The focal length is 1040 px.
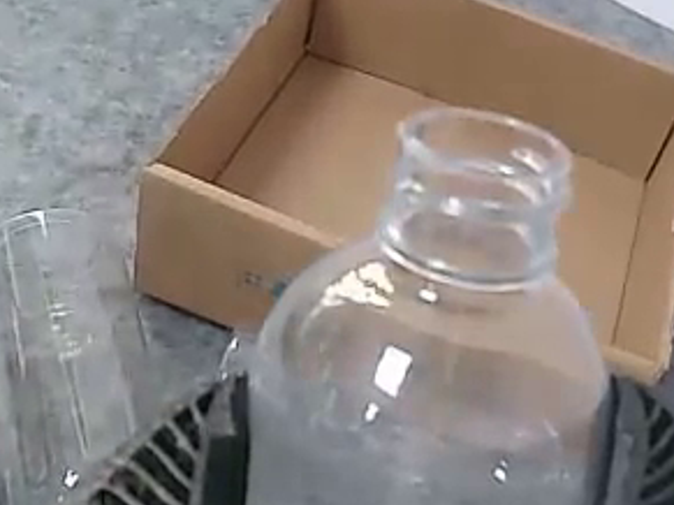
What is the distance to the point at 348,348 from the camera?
0.424 feet

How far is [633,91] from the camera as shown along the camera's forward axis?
0.400 m

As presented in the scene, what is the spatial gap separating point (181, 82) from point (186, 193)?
0.147 m

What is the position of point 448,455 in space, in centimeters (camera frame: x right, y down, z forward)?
(1.4, 2.5, 12.9)

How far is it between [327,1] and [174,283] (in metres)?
0.151

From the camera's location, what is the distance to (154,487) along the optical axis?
0.108 metres

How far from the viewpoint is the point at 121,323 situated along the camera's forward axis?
32.9 centimetres

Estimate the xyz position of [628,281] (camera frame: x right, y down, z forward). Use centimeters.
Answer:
(10.8, 1.1, 38.1)

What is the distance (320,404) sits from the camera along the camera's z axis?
129 millimetres

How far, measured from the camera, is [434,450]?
0.129 meters

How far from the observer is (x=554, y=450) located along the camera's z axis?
129 mm

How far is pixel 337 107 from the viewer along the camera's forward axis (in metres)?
0.431

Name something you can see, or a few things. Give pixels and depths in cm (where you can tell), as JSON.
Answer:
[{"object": "cardboard box", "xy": [339, 130], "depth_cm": 42.3}, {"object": "clear bottle", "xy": [420, 332]}]

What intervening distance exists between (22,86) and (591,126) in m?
0.230

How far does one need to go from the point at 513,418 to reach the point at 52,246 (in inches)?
10.59
